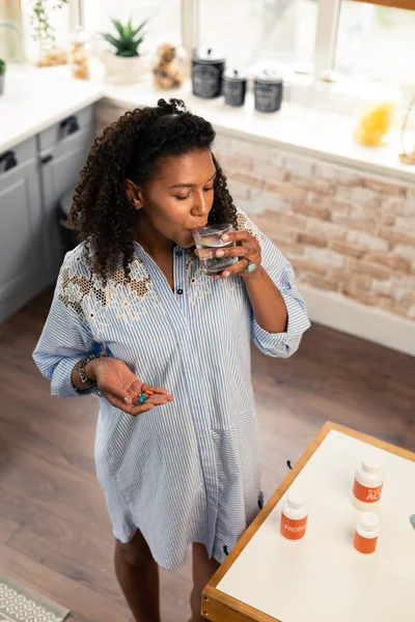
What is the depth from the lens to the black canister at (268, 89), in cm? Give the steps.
Opposite edges: (266, 70), (266, 113)
Physical span across the view ≈ 18.2 cm
Apparent span = 113 - 70 = 43 px
Focal length ≈ 830 px
Distance = focal length × physical span / apparent span = 830 × 18.2 / 43 = 351.3 cm
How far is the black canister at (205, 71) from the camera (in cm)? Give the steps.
Opposite edges: (208, 48), (207, 99)
Physical span across the view ≈ 22.1 cm
Apparent span = √((208 - 207)² + (99 - 48)²) = 51 px
Distance = focal length × physical span / apparent span = 830 × 22.1 / 51 = 359.7 cm
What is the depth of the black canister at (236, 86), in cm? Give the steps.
Opposite edges: (235, 69), (233, 107)
Physical span across the view ≈ 16.2 cm
Apparent span = √((235 - 233)² + (107 - 69)²) = 38 px
Distance = focal length × physical span / apparent span = 830 × 16.2 / 38 = 353.8 cm
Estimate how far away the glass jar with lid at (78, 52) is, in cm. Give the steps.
Opposite edges: (78, 32), (81, 79)
Physical span across the view ≈ 21.8 cm
Apparent span = √((81 - 78)² + (79 - 32)²) = 47 px
Distance = focal length × physical span / apparent span = 830 × 21.8 / 47 = 385.0 cm
